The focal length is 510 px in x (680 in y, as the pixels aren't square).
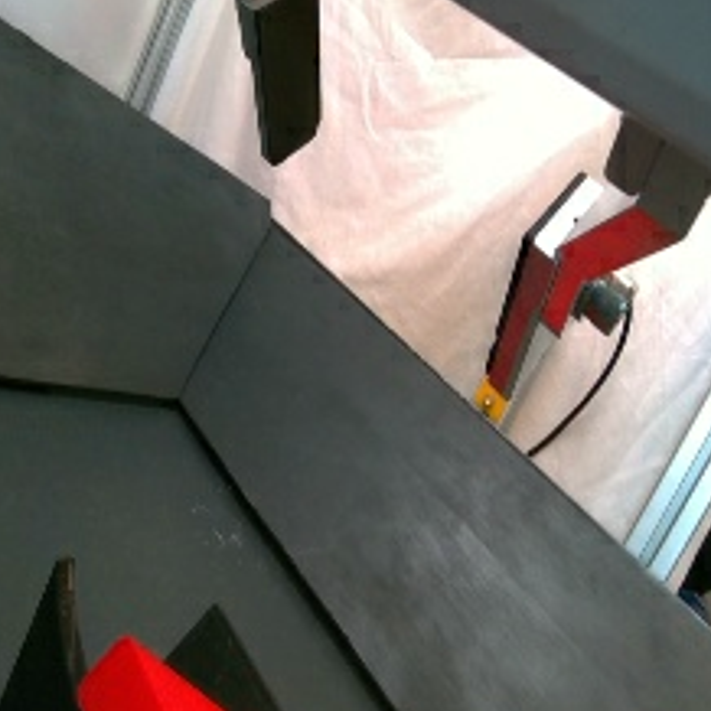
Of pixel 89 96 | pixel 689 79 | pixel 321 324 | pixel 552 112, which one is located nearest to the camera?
pixel 689 79

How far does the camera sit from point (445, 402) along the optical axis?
48.4cm

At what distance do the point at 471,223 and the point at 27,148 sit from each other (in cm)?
43.4

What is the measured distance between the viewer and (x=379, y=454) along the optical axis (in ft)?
1.486

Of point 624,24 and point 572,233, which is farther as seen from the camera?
point 572,233

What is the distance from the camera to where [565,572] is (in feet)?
1.310

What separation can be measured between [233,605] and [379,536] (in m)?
0.124

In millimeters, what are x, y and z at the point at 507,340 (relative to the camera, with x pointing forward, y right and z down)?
(123, 37, -3)

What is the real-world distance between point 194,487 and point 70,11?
731 millimetres

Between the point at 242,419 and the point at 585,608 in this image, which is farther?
the point at 242,419

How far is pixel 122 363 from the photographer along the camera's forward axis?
43.5 centimetres

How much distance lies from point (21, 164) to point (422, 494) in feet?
1.209

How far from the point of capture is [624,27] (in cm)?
6.6

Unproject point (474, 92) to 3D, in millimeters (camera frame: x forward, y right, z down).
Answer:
(656, 155, -257)

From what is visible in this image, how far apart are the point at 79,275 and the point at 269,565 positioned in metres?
0.231

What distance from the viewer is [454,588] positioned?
1.282 ft

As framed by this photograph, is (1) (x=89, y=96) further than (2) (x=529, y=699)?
Yes

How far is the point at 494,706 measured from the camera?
1.145 ft

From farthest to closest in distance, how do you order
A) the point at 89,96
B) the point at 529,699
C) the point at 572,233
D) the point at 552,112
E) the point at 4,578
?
the point at 552,112 > the point at 89,96 > the point at 529,699 > the point at 4,578 > the point at 572,233

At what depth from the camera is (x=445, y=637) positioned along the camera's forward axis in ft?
1.220

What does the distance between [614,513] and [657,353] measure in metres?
0.125

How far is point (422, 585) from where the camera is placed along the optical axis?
39.2 cm

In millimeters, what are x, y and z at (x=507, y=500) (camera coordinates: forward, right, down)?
(431, 128, 91)
